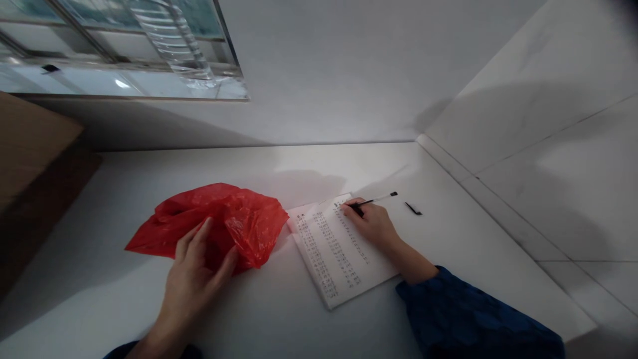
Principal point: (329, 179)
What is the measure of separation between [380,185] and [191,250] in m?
0.387

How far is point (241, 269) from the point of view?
0.772ft

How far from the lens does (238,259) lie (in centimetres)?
23.2

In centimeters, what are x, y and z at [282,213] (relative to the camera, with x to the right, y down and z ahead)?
(-6.7, 6.5, 22.4)

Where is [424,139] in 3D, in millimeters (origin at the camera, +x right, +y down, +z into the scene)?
(332, -184, 546)

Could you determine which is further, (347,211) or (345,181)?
(345,181)

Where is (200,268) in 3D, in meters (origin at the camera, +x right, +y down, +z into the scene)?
(-0.164, 0.151, 0.201)

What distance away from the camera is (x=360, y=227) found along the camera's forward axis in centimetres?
28.5

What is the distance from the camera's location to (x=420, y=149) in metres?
0.555

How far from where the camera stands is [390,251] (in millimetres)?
263

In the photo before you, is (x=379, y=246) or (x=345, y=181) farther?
(x=345, y=181)

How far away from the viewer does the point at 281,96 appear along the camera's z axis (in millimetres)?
331

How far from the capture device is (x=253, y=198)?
0.807ft

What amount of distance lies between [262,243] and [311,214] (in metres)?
0.131

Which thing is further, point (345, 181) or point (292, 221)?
point (345, 181)

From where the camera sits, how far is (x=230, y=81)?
0.353m

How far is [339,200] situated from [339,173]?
0.107 m

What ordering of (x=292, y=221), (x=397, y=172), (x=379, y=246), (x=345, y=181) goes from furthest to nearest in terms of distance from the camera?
(x=397, y=172), (x=345, y=181), (x=292, y=221), (x=379, y=246)

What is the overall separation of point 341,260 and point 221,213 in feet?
0.758

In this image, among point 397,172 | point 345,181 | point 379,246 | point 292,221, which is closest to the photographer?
point 379,246

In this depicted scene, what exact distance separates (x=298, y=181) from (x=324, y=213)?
0.399 feet

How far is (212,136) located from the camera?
0.375 meters

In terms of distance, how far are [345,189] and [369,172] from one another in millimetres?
106
